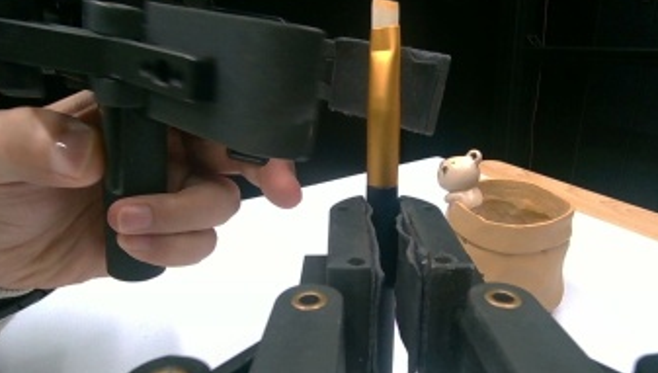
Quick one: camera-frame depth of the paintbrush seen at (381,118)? 8.4 cm.
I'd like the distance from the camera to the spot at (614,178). 135.5 cm.
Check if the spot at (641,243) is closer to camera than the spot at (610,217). Yes.
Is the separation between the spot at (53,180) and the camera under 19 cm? Yes.
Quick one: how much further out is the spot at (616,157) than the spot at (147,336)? 104.5 cm.
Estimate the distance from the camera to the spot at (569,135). 139.6 cm.
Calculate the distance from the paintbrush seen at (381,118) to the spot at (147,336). 27.1 cm.
